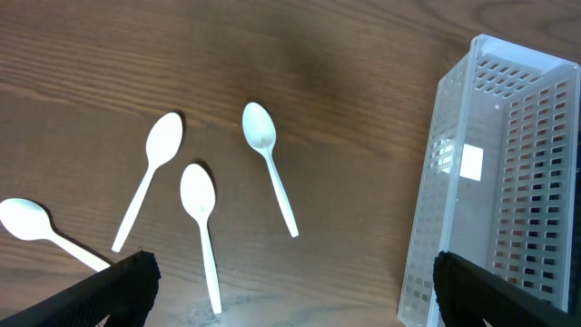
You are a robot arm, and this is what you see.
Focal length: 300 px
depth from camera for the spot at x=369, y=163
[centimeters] 37.9
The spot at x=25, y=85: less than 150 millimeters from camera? no
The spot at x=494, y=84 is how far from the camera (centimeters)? 38.6
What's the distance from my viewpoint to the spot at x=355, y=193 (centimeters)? 37.0
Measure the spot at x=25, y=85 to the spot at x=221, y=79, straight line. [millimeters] 231
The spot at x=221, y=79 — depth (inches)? 14.9
